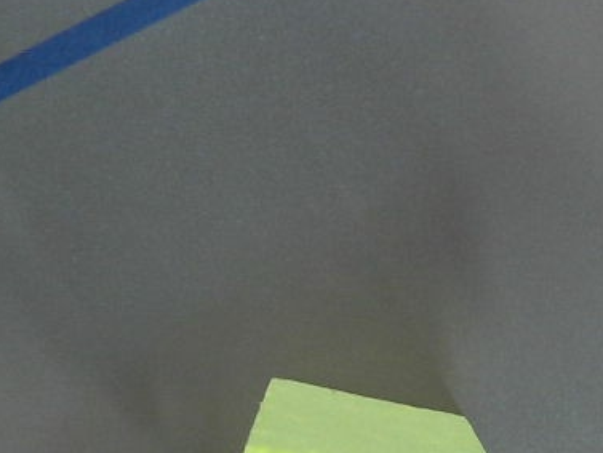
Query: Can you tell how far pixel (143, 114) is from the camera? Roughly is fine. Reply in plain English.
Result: Around 22 cm.
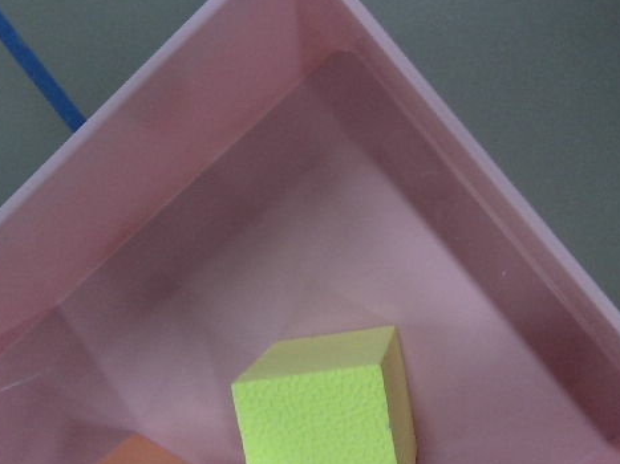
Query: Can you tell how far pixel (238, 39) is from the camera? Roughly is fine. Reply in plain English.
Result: Around 22 cm.
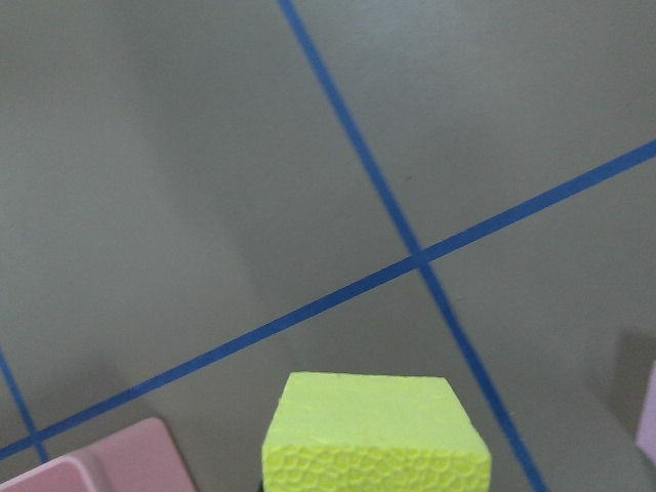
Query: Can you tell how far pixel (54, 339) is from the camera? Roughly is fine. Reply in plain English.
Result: Around 43 cm.
